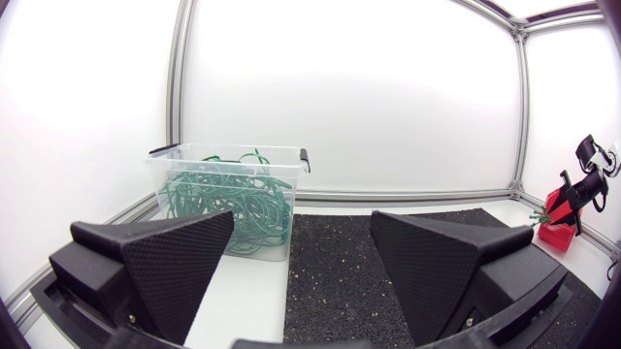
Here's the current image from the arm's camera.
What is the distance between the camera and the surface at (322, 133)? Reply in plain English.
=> That's 61.1 centimeters.
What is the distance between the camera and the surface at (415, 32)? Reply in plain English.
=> That's 54.5 centimeters.
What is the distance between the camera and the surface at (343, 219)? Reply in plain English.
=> That's 49.8 centimeters.
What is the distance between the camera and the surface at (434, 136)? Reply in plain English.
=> That's 61.2 centimeters.
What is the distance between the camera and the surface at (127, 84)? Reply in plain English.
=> That's 36.5 centimeters.
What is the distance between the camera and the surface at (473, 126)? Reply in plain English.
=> That's 60.4 centimeters.
